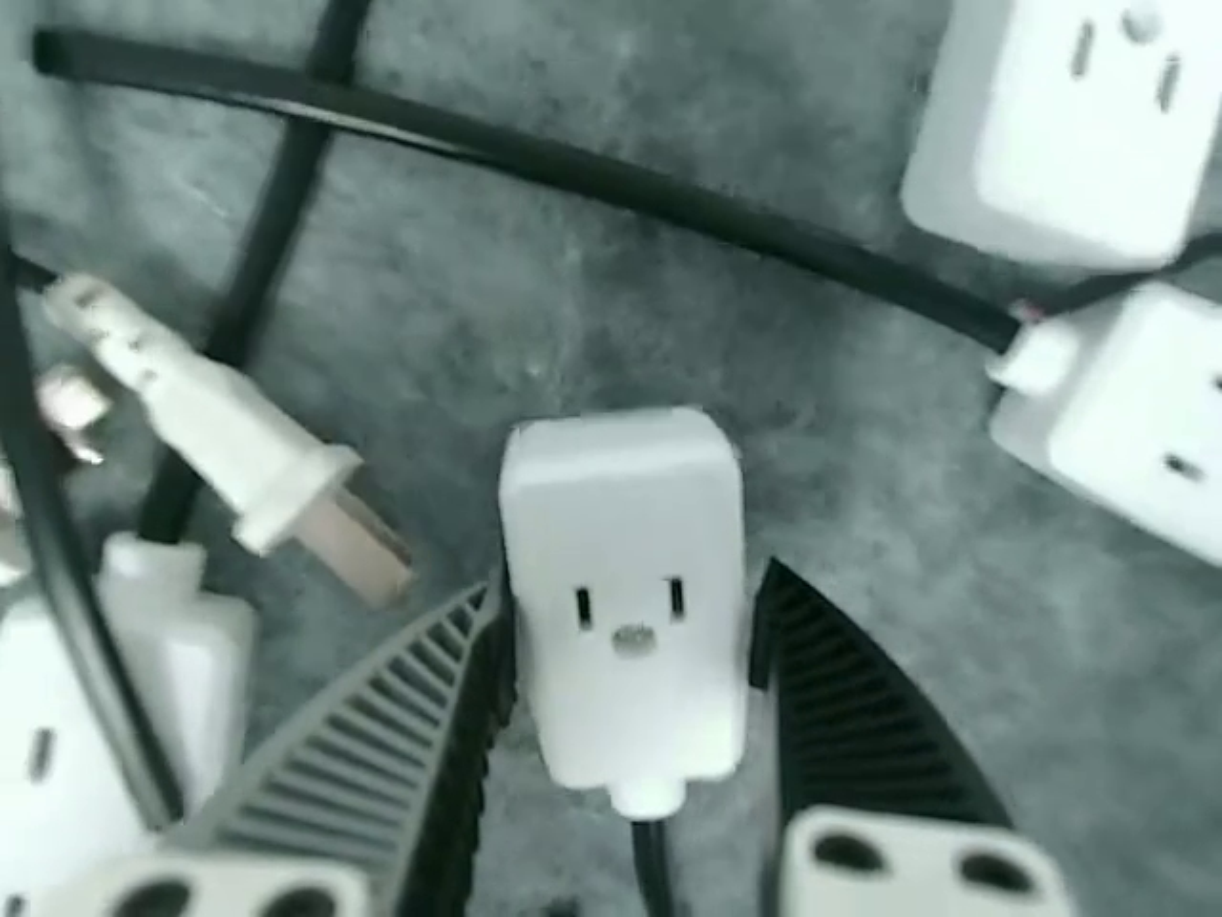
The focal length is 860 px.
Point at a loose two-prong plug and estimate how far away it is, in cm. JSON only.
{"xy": [228, 430], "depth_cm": 10.3}
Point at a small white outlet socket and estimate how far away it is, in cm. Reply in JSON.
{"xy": [623, 575], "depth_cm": 10.5}
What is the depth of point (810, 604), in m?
0.112
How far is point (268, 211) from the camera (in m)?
0.111
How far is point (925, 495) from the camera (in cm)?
13.6
